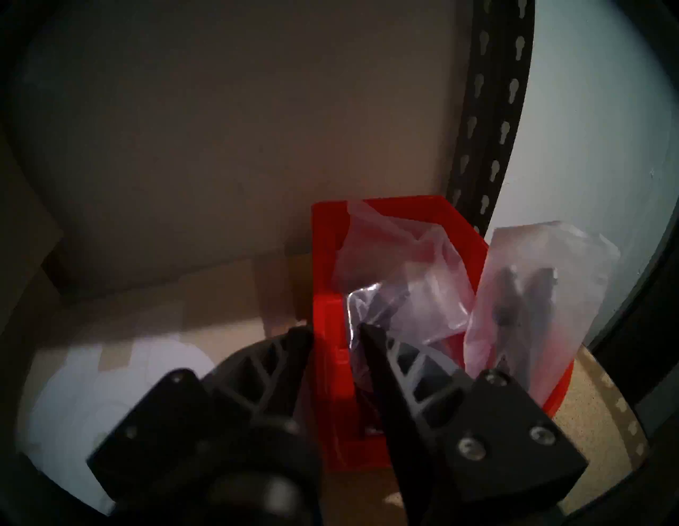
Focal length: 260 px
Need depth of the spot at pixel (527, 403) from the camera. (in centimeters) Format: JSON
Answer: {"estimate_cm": 6.0}
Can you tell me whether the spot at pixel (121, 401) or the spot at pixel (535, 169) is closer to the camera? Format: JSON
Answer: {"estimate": "spot at pixel (121, 401)"}
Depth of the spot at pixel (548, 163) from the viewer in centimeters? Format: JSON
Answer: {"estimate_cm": 29.6}
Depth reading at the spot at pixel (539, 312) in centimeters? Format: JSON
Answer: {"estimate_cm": 8.6}
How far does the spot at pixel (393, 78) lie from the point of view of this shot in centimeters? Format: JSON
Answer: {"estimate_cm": 20.4}
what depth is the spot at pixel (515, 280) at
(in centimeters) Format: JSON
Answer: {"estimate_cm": 9.7}
